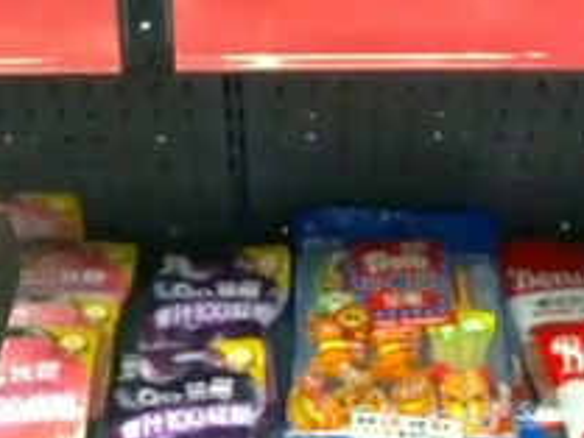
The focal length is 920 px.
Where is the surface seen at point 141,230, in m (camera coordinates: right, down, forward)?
(-0.126, 0.012, 0.781)

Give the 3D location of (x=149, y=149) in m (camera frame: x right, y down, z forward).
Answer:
(-0.110, -0.052, 0.728)

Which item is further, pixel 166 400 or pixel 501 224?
pixel 501 224

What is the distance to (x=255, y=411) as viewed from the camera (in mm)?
640

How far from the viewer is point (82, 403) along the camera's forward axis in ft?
2.066

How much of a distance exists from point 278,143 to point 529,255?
9.06 inches

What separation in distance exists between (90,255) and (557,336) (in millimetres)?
372

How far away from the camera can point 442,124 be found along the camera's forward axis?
0.713 metres

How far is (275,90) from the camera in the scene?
69.3 centimetres

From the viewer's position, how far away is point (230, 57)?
0.309 meters

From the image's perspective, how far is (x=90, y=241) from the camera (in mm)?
785

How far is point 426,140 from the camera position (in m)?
0.722

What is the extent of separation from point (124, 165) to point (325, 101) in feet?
0.554

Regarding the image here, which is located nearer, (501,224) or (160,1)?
(160,1)

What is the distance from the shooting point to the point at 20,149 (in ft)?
2.403

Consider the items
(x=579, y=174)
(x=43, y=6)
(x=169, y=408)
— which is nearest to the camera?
(x=43, y=6)

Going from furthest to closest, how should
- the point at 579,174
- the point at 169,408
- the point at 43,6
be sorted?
the point at 579,174 > the point at 169,408 > the point at 43,6

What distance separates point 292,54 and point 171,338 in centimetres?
41.9

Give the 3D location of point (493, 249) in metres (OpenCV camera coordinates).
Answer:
(0.161, 0.026, 0.734)

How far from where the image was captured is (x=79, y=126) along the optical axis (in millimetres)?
717

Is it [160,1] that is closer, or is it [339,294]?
[160,1]

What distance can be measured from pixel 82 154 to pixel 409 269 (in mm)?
271

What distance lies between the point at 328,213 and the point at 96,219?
19.4 cm
